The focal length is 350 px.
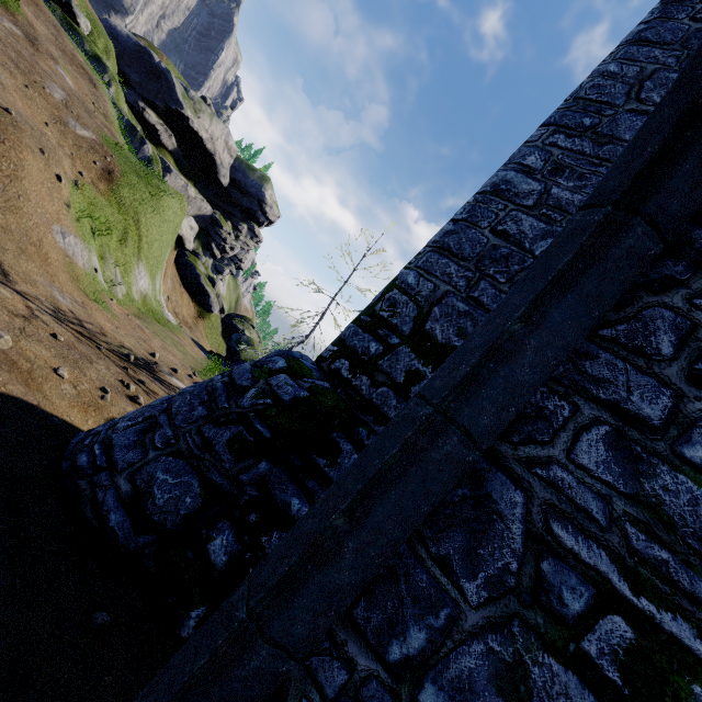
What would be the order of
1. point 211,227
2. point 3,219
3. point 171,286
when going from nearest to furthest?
point 3,219 < point 171,286 < point 211,227

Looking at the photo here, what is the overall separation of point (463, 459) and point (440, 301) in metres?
3.63

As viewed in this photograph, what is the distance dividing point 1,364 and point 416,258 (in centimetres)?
605

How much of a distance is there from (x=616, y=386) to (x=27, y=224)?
14.1 metres

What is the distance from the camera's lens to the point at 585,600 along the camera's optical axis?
152 cm

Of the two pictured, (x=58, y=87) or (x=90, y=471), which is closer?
(x=90, y=471)

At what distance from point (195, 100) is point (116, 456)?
76.4 meters

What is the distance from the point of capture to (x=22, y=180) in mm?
10367

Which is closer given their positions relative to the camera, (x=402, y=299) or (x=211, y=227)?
(x=402, y=299)

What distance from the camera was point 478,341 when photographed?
6.38 ft

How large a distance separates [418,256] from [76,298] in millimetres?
10409

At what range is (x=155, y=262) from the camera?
22219 millimetres

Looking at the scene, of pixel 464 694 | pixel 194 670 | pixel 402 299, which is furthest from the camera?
pixel 402 299

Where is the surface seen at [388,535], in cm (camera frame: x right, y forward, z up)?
(19, 173, -91)

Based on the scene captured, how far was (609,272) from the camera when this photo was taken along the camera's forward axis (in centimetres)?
183

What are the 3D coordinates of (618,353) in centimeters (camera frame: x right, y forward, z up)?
(141, 186, -1)

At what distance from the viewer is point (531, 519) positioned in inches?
66.6

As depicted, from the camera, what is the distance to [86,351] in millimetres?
7582

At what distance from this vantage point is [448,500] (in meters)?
1.85

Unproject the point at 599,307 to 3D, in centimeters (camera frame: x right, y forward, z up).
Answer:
(132, 186, 23)

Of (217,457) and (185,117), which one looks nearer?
(217,457)

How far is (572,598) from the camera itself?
60.5 inches

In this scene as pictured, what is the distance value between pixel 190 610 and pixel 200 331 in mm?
36076
